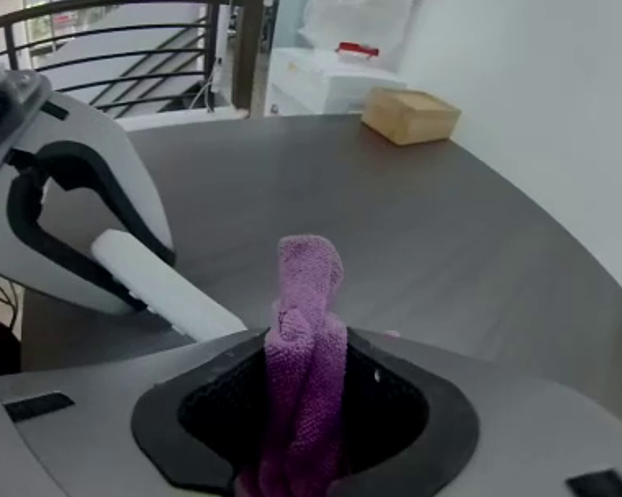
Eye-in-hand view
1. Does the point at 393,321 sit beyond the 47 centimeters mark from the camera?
no
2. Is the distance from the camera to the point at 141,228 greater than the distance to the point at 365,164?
no
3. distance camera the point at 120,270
It's 9.7 centimeters away.
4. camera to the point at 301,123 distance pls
Estimated at 41.5 centimeters.
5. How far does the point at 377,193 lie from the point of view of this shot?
About 31.4 centimeters from the camera.
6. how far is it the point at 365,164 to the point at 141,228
Somewhere around 32.5 centimeters.
